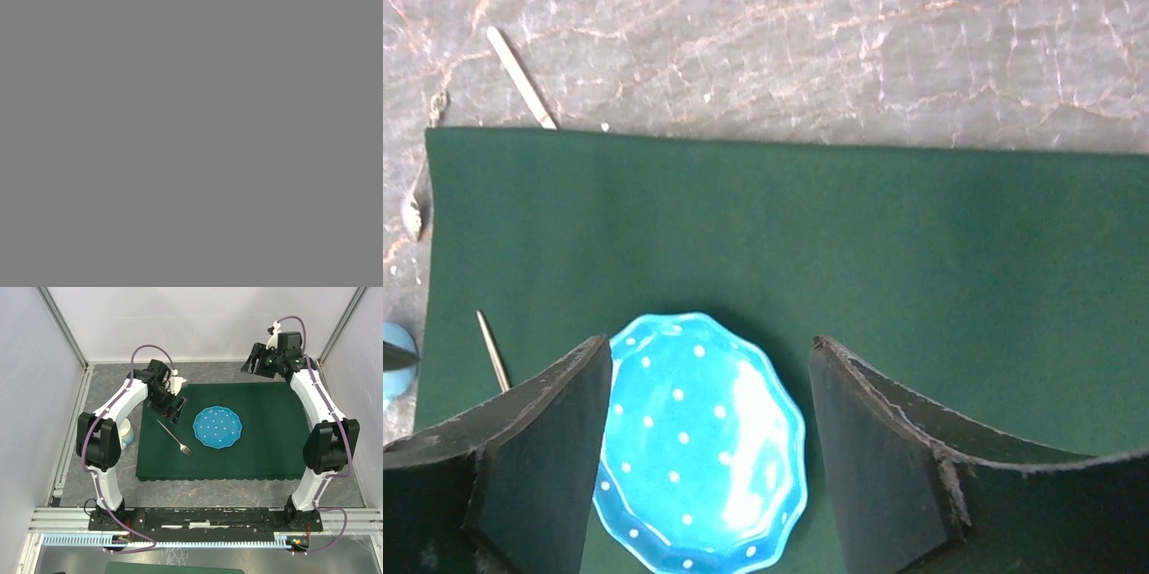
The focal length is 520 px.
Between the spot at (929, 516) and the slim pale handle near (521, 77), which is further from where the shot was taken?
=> the slim pale handle near (521, 77)
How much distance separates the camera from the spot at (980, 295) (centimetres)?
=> 31.8cm
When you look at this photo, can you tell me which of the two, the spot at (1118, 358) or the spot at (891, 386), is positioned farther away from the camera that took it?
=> the spot at (1118, 358)
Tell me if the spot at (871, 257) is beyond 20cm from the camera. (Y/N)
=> Y
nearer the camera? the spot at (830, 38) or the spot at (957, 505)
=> the spot at (957, 505)
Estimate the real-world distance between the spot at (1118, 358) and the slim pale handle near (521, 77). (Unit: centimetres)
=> 50.0cm
